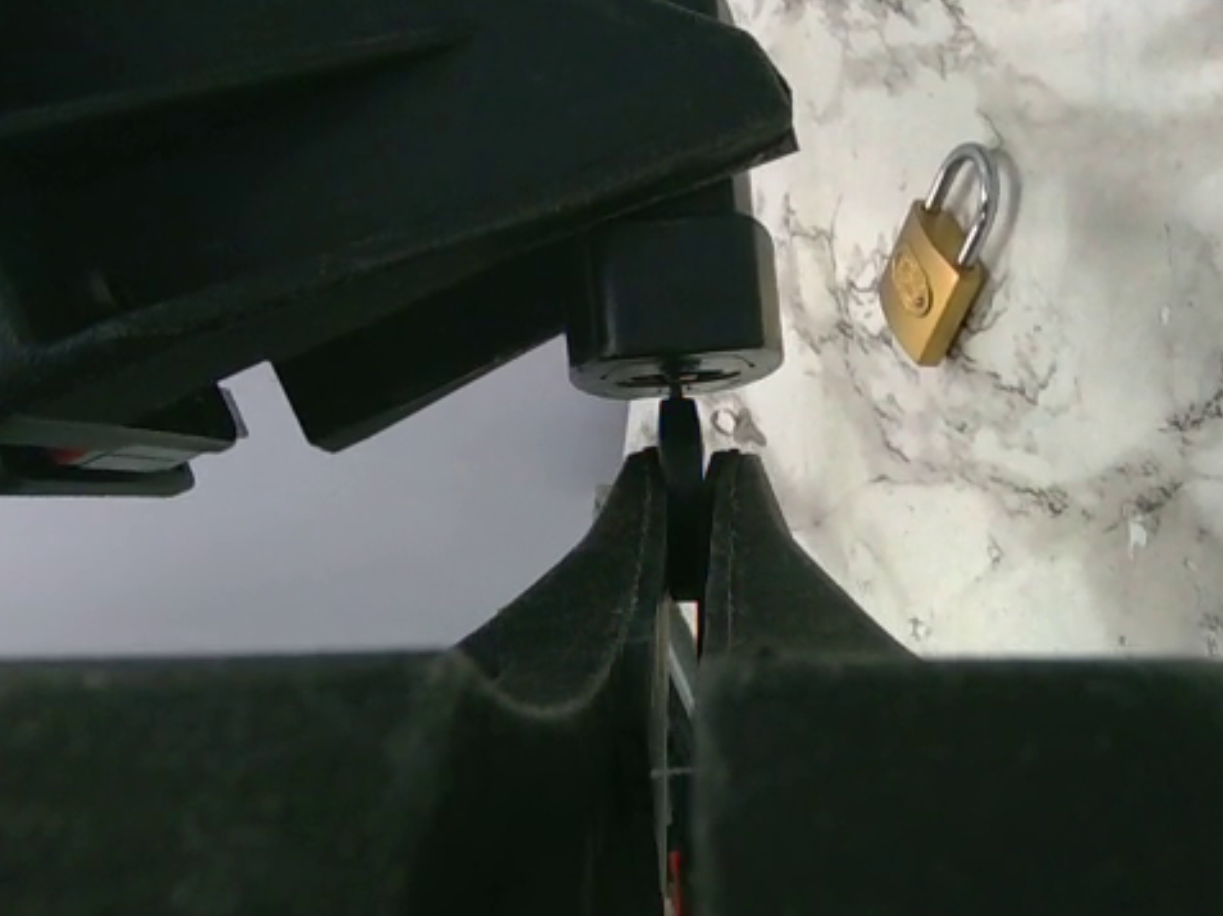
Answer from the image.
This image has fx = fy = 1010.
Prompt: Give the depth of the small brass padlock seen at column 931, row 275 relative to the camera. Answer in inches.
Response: 10.6 inches.

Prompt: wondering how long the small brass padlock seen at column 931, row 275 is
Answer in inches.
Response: 2.3 inches.

